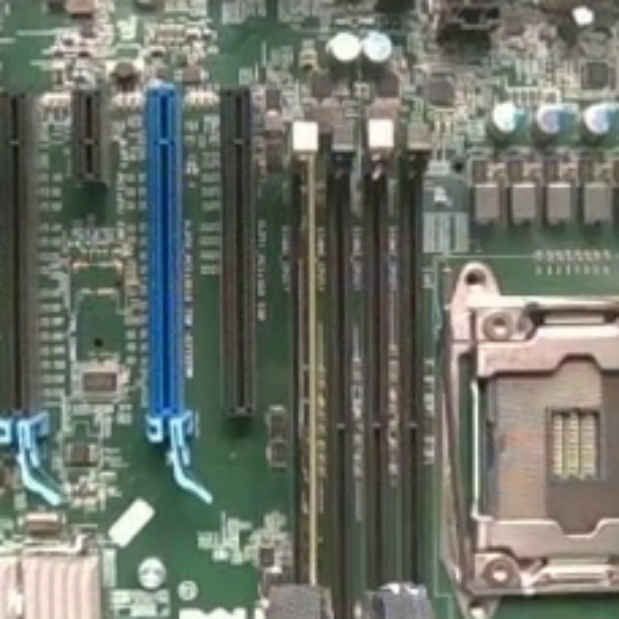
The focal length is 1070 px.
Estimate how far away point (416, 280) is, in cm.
30.3
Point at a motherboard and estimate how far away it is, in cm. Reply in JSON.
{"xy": [316, 253], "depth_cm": 30.1}
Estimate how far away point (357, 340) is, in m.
0.304
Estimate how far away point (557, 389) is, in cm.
30.5
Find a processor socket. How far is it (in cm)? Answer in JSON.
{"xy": [574, 403], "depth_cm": 30.5}
